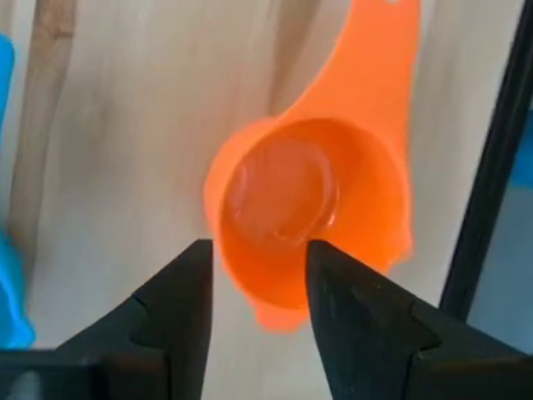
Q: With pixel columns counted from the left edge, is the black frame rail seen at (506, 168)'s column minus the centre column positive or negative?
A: positive
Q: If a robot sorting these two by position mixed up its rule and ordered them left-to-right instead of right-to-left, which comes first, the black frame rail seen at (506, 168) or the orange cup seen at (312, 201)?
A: the orange cup
